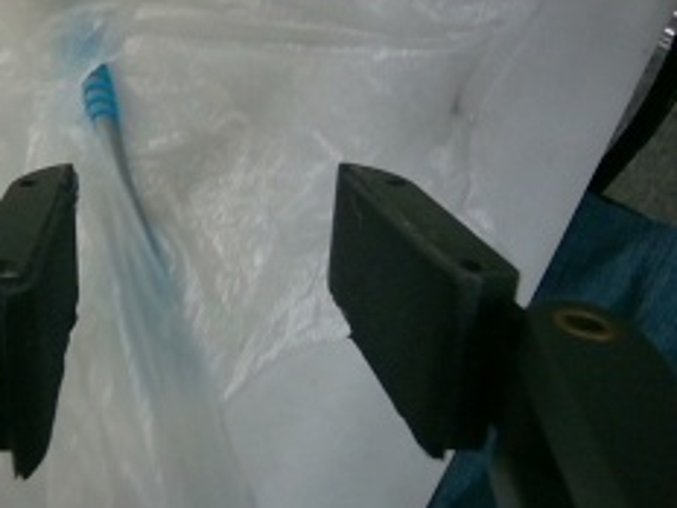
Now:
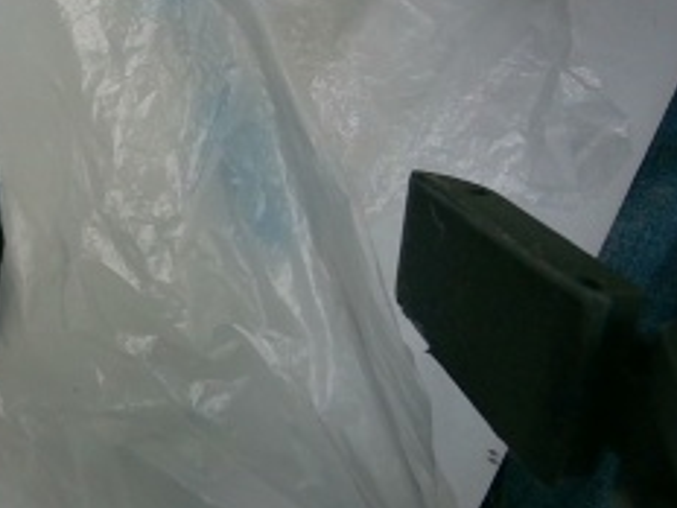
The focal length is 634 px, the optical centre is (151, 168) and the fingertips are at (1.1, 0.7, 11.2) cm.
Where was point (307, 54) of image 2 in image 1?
[219, 187]
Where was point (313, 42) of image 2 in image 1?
[225, 175]
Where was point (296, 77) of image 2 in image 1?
[206, 211]
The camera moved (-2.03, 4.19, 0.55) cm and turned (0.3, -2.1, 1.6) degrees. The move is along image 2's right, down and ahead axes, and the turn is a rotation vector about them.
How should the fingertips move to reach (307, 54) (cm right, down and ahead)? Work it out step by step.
In image 1: (219, 187)
Lens distortion: small
With the camera's turn undone = (219, 187) rotated by (-0.3, 2.1, -1.6) degrees = (243, 188)
Parallax in y = 188 − 54 = 134 px
Pixels from centre = 188 − 168 = 20 px
Depth = (focal length × move down − pixels from centre × move ahead) / parallax = (634 × 4.19 − 20 × 0.55) / 134 = (2656.46 − 11) / 134 = 2645.46 / 134 = 19.7 cm
Right of the camera = (x − centre x) × depth / focal length = (307 − 151) × 19.7 / 634 = 4.8 cm
Down from the camera = (y − centre y) × depth / focal length = (54 − 168) × 19.7 / 634 = -3.5 cm
Offset = (right, down, depth) − fingertips = (4.8, -3.5, 19.7) − (1.1, 0.7, 11.2) = (3.7, -4.2, 8.5) cm
Between the fingers? no
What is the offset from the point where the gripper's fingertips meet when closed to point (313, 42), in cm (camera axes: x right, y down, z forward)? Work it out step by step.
In image 1: (225, 175)
Lens distortion: small
With the camera's turn undone = (225, 175) rotated by (-0.3, 2.1, -1.6) degrees = (249, 176)
Parallax in y = 176 − 42 = 134 px
Pixels from centre = 176 − 168 = 8 px
Depth = (focal length × move down − pixels from centre × move ahead) / parallax = (634 × 4.19 − 8 × 0.55) / 134 = (2656.46 − 4.4) / 134 = 2652.06 / 134 = 19.8 cm
Right of the camera = (x − centre x) × depth / focal length = (313 − 151) × 19.8 / 634 = 5.1 cm
Down from the camera = (y − centre y) × depth / focal length = (42 − 168) × 19.8 / 634 = -3.9 cm
Offset = (right, down, depth) − fingertips = (5.1, -3.9, 19.8) − (1.1, 0.7, 11.2) = (4.0, -4.6, 8.6) cm
Between the fingers? no
